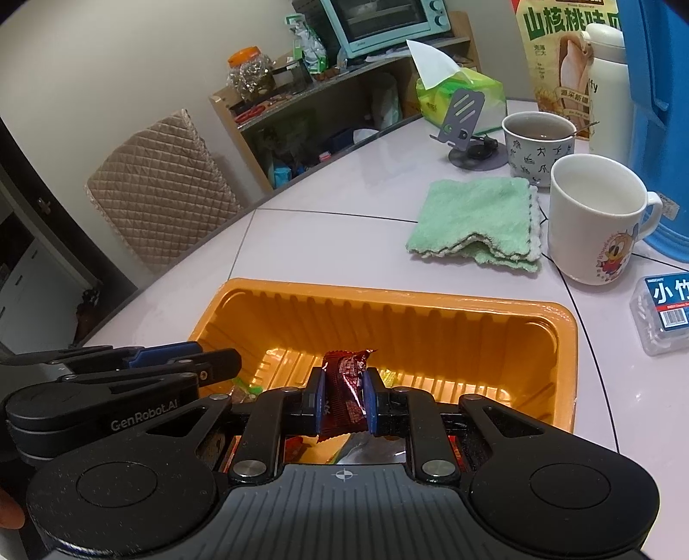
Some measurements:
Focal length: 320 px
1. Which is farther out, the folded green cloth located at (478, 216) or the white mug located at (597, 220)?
The folded green cloth
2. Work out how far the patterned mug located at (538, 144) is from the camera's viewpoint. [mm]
250 mm
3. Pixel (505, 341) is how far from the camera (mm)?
173 mm
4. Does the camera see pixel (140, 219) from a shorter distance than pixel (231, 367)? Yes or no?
No
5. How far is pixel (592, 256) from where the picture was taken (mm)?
185 mm
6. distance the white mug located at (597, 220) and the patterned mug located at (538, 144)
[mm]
136 mm
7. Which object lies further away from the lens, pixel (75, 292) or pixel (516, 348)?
Pixel (75, 292)
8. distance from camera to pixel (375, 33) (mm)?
768 mm
